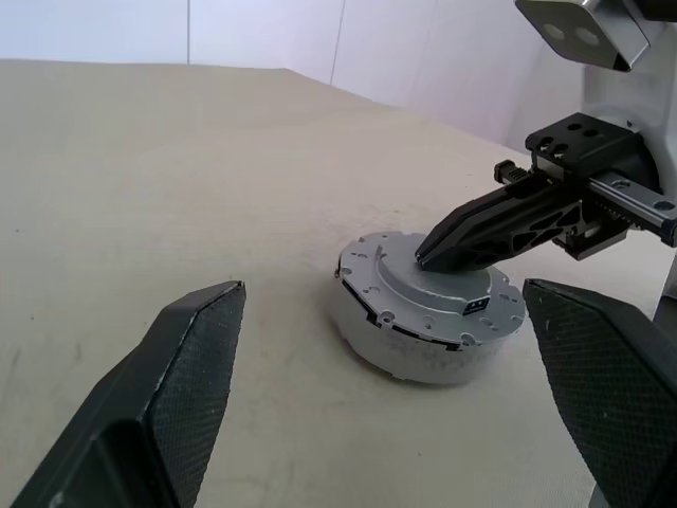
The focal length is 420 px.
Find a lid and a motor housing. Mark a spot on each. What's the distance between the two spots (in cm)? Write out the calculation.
Lid: pixel (427, 287), depth ≈ 18.9 cm
Motor housing: pixel (406, 355), depth ≈ 18.2 cm
Gap in the image plane ≈ 3.1 cm
Depth gap = 18.9 - 18.2 = 0.7 cm
Distance = sqrt(gap in the image plane^2 + depth gap^2) = sqrt(3.1^2 + 0.7^2) = 3.2 cm
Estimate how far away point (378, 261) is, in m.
0.212
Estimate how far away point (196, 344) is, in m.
0.072
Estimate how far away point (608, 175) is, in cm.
16.2
